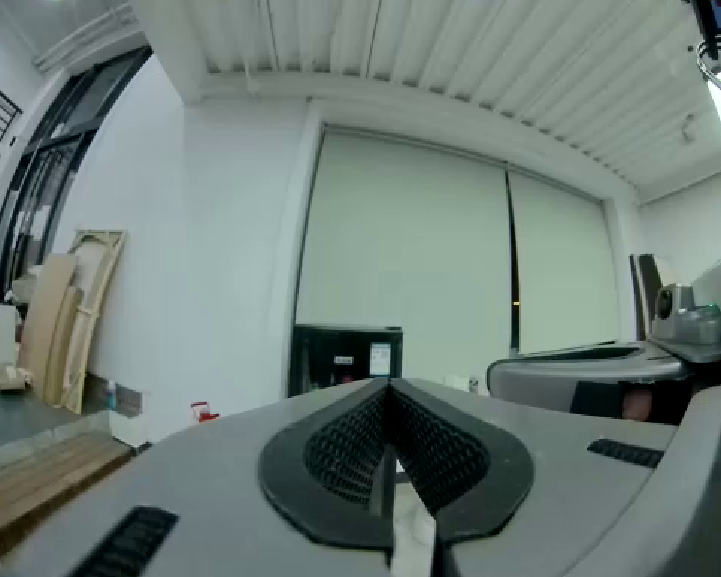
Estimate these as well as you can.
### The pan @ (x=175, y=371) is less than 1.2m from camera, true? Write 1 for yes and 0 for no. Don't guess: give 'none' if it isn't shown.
none

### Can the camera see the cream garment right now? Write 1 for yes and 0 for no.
0

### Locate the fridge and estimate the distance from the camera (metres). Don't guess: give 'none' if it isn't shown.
(x=344, y=359), 0.75m

